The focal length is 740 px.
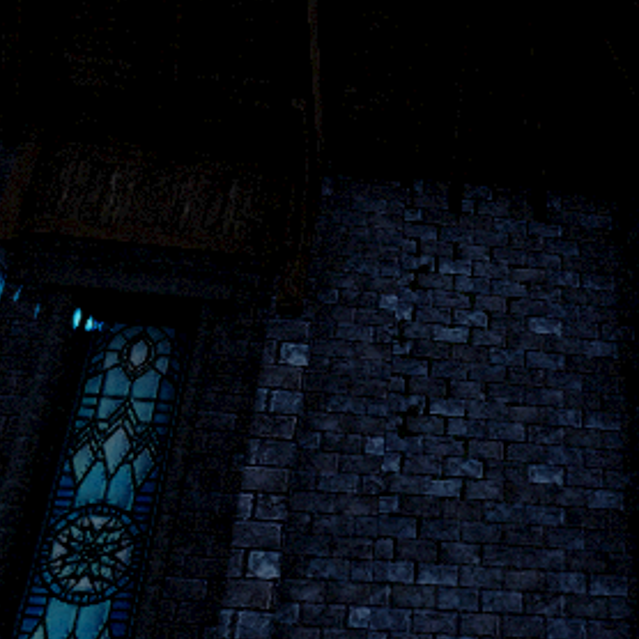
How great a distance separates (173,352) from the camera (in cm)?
774

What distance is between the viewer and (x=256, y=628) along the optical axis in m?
6.04

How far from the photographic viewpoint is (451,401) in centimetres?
690

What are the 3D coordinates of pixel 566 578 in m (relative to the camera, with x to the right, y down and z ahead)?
(2.19, 2.30, 6.10)

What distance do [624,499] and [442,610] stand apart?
1.98 m

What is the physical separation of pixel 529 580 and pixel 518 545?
31 cm

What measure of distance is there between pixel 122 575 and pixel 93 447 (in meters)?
1.25

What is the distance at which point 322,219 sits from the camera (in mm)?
7785

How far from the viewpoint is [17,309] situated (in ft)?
25.4

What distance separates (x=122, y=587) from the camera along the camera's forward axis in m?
6.74

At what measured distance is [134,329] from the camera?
7868 millimetres

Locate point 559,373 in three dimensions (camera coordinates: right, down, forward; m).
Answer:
(2.40, 0.54, 6.97)

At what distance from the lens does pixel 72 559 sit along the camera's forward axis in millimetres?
6879

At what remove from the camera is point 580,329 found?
7.17 m

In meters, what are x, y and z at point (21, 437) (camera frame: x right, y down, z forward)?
(-2.52, 1.08, 7.03)
